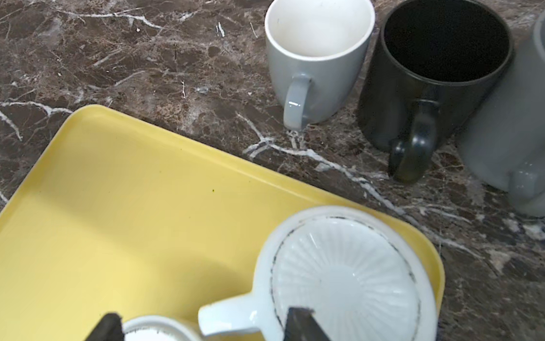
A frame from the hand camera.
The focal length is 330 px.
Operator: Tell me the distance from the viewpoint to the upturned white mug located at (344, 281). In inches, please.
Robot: approximately 7.5 in
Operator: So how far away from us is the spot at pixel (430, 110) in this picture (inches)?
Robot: approximately 9.6 in
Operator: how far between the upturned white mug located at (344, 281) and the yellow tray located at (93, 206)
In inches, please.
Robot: approximately 9.6 in
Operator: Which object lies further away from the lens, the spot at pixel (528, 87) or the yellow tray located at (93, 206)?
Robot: the yellow tray located at (93, 206)
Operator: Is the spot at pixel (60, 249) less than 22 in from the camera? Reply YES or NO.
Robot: YES
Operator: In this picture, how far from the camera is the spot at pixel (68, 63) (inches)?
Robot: approximately 15.3 in
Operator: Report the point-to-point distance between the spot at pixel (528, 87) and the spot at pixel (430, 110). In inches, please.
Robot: approximately 2.0 in
